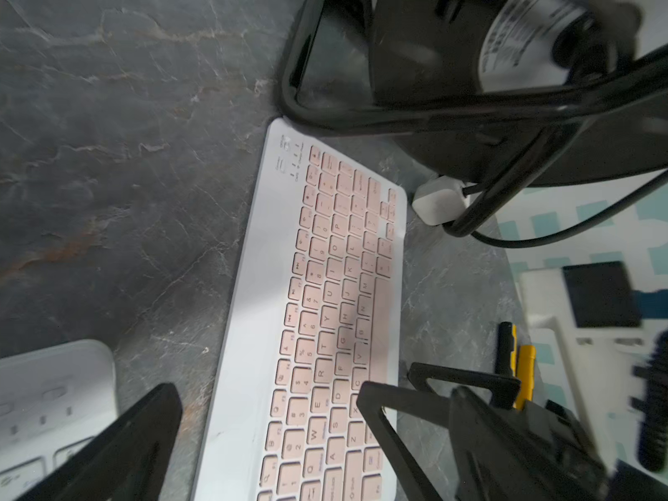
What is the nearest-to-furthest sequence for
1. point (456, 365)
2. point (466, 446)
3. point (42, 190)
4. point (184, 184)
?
point (466, 446) < point (42, 190) < point (184, 184) < point (456, 365)

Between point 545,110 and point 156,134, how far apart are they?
0.211 m

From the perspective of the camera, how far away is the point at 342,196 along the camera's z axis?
231 mm

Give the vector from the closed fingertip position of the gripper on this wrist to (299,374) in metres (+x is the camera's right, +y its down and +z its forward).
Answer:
(-0.016, 0.029, 0.091)

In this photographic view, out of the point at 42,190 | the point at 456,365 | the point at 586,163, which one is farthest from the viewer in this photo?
the point at 456,365

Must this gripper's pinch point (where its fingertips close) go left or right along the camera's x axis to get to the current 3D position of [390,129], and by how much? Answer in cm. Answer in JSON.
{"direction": "right", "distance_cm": 4.2}

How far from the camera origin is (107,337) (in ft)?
0.417

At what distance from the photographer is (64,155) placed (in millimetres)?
126

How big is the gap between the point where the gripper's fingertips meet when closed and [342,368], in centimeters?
11.8

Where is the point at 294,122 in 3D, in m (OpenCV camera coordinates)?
(-0.028, -0.085, 0.194)

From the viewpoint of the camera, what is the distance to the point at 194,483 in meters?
0.142

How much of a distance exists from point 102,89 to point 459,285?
0.341 meters

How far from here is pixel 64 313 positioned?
11.8cm

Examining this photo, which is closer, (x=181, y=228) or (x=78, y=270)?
(x=78, y=270)

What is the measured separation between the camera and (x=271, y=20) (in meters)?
0.218

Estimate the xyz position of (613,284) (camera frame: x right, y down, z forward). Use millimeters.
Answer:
(147, 17, 162)

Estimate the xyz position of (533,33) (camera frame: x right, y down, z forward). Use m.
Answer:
(0.103, -0.106, 0.152)

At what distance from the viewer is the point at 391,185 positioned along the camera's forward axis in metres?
0.271

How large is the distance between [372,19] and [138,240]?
171mm

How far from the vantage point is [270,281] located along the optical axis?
0.603 ft

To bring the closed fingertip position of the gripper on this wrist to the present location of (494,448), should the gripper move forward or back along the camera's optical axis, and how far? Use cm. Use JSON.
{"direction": "back", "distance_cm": 1.9}

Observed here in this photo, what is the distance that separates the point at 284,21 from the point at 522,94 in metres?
0.188

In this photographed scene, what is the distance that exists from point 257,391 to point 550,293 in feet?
0.582

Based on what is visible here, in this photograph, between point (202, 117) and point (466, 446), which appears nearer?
point (466, 446)

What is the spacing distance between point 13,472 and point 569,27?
0.308 m

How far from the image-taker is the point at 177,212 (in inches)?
6.07

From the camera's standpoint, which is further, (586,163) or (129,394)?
(586,163)
